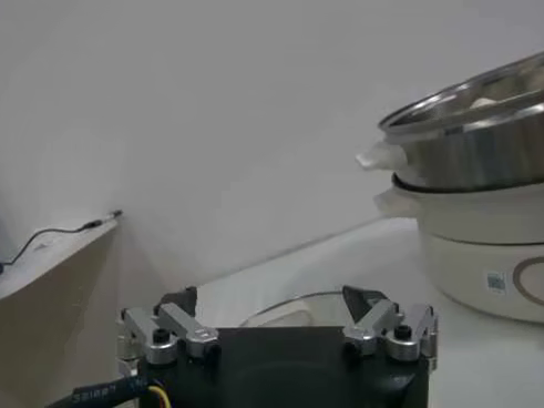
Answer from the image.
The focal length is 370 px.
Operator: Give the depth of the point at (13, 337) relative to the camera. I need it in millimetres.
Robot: ~864 millimetres
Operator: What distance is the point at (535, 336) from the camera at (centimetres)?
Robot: ~34.2 centimetres
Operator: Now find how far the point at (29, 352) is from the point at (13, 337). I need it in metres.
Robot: ~0.053 metres
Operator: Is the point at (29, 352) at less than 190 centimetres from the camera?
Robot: yes
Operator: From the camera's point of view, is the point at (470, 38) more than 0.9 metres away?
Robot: no
